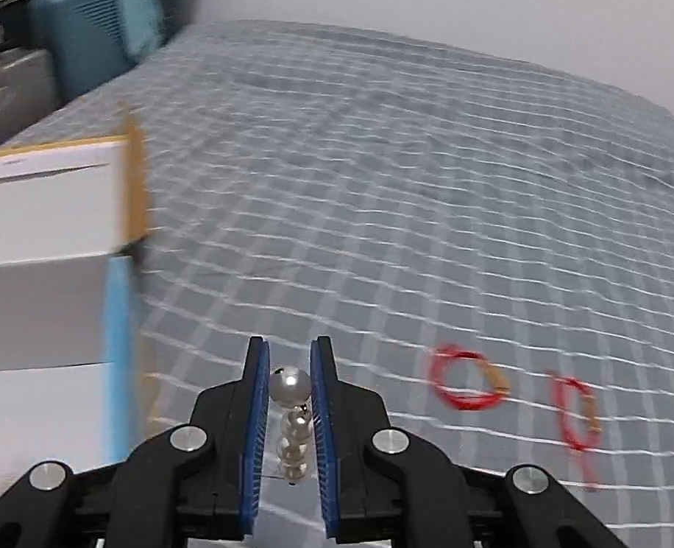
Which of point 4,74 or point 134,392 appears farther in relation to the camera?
point 4,74

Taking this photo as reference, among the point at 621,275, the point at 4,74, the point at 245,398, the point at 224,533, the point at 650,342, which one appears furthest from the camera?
the point at 4,74

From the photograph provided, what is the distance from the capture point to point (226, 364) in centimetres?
37.0

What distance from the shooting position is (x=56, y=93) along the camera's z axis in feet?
2.647

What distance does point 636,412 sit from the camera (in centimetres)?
35.7

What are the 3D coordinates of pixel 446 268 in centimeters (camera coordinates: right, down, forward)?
(12.4, -0.5, 50.5)

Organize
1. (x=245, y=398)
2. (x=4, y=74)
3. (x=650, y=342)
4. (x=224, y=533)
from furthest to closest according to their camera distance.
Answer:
(x=4, y=74) → (x=650, y=342) → (x=245, y=398) → (x=224, y=533)

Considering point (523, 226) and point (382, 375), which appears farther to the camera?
point (523, 226)

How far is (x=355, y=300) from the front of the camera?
444 mm

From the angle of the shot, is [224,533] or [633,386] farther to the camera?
[633,386]

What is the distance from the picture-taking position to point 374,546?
272 millimetres

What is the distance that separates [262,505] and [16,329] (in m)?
0.237

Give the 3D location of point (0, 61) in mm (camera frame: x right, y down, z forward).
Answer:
(-686, -429, 665)

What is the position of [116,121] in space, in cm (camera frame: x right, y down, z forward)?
(-40.0, -27.5, 72.5)

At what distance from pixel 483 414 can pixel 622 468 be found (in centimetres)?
14.5

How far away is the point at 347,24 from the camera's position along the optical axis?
3.450 feet

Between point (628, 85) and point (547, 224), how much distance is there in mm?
691

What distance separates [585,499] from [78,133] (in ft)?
2.876

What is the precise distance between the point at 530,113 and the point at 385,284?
61.5 centimetres

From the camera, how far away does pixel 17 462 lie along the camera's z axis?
266mm

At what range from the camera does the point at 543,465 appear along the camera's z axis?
1.041 feet

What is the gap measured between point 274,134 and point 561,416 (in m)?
0.604

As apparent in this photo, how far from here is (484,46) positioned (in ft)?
3.254
